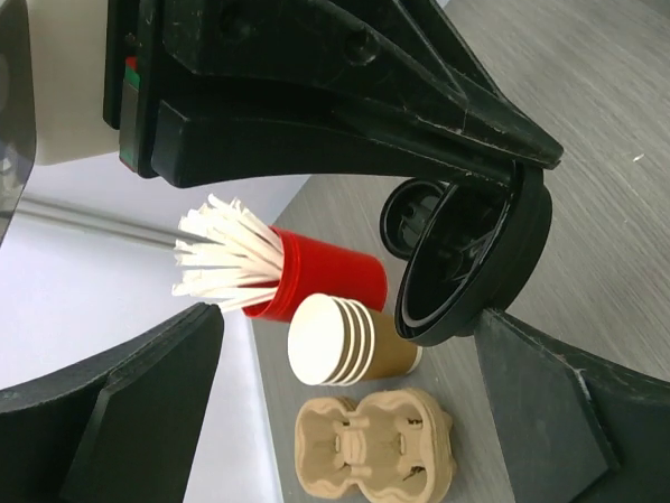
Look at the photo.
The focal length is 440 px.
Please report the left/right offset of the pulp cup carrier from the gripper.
Right: 0.8 inches

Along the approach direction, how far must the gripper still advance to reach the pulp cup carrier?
2.2 inches

